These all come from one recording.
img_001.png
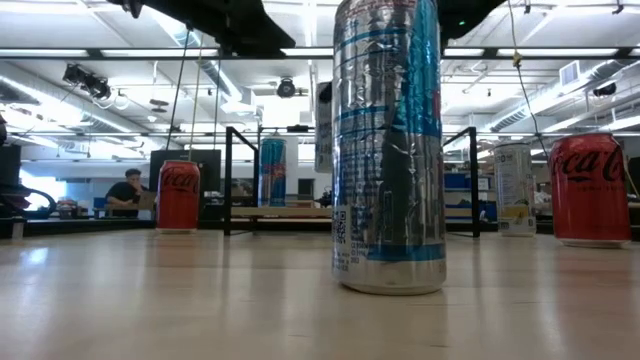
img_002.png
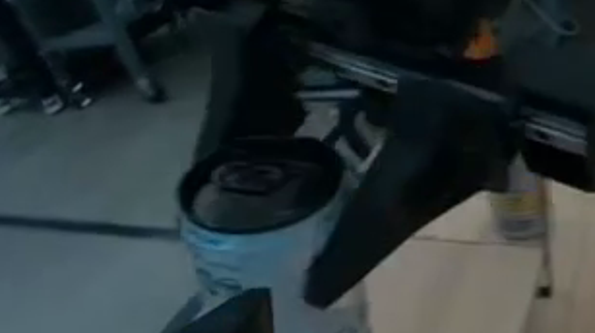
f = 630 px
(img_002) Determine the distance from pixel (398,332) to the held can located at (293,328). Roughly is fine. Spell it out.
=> twenty-four centimetres
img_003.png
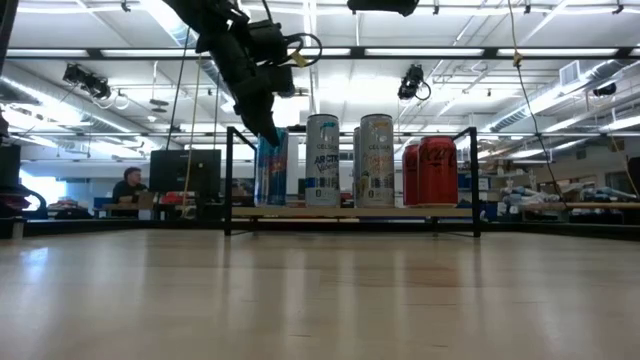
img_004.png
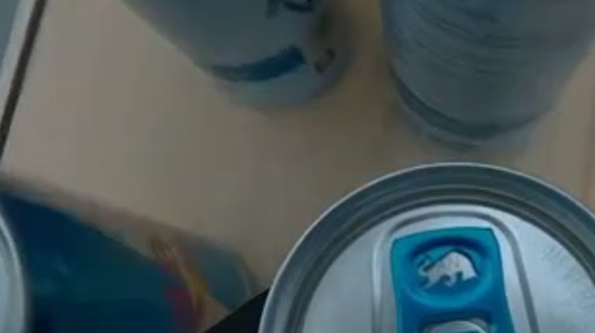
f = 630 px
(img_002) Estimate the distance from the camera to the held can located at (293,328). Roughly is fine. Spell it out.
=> twenty centimetres
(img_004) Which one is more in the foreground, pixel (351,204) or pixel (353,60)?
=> pixel (351,204)
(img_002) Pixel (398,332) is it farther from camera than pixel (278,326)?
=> yes
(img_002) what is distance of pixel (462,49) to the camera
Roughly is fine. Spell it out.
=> twenty-one centimetres
